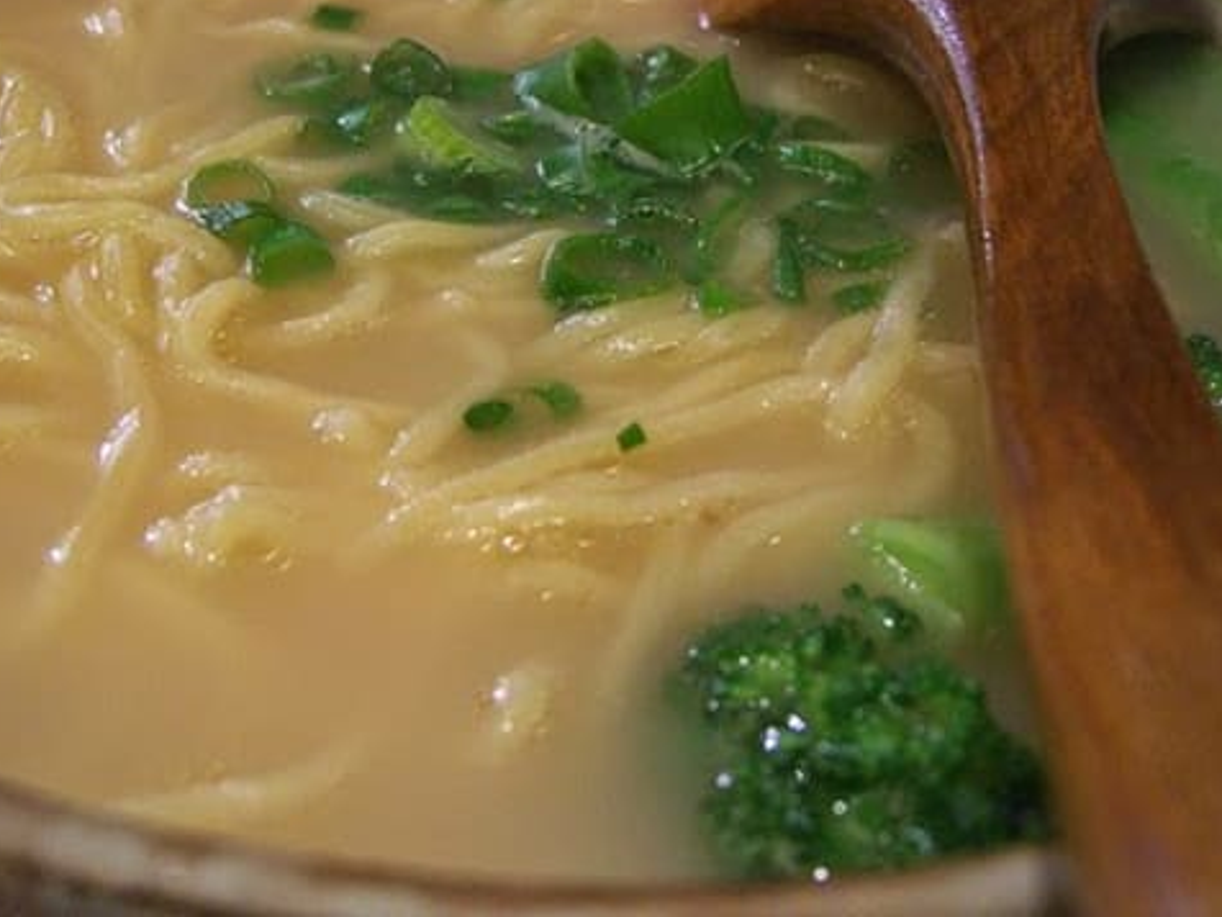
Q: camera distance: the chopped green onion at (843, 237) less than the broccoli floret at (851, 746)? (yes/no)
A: No
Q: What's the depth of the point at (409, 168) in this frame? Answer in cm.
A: Approximately 36.1 cm.
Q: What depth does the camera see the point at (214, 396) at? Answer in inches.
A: Maybe 12.8 in.
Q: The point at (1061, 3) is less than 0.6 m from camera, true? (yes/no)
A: Yes
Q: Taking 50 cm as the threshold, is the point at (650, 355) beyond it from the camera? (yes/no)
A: No
